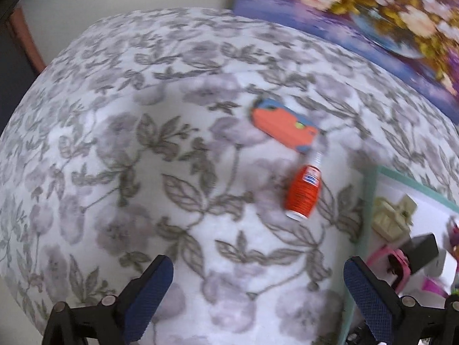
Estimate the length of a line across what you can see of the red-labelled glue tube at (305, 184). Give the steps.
Actual size ≈ 2.7 cm
Endpoints: (293, 180), (319, 190)
Size in the image = √((319 - 293)² + (190 - 180)²) = 28 px
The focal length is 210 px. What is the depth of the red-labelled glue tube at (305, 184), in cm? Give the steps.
Depth = focal length · actual size / size in the image = 210 · 2.7 / 28 = 20.2 cm
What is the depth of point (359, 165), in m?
0.225
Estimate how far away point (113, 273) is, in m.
0.162
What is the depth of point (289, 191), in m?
0.197
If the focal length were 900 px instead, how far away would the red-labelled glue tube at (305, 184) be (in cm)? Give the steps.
Depth = focal length · actual size / size in the image = 900 · 2.7 / 28 = 86.8 cm
